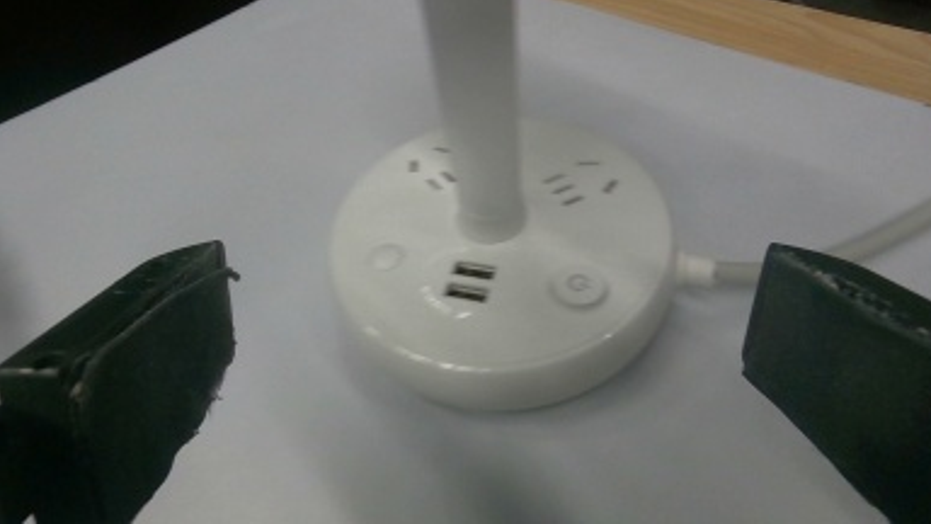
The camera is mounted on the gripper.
Can I get the width of the plain round button seen at (578, 282)? [mm] Answer in JSON.
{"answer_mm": 16}
How far does the plain round button seen at (578, 282) lie from the point of view of this shot? [mm] Answer in JSON.
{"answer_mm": 155}
